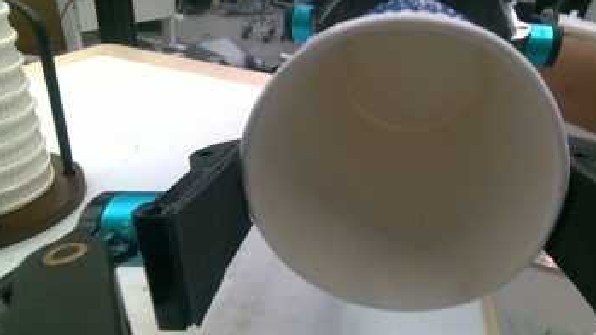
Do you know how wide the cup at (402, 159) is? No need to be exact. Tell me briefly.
Best guess: 3 inches.
